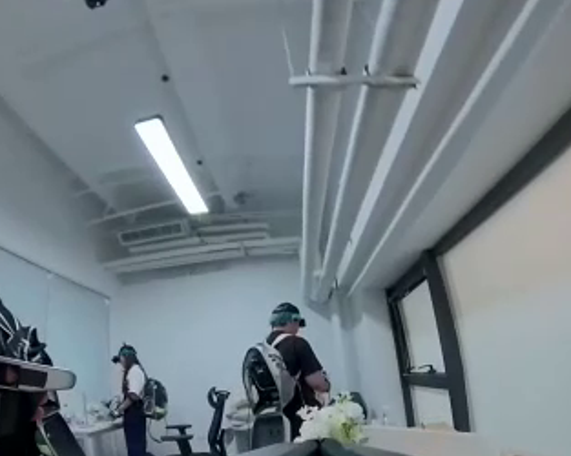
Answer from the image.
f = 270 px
distance from the point at 320,123 to the point at 285,228? (Unit: metres) Leave out the unit.
2.60

From where the camera stands, is the point at 285,228 or the point at 542,347 closer?
point at 542,347

Is the distance from the camera to the point at 447,382 smaller than the distance from the camera to the point at 106,283? Return a boolean.
True

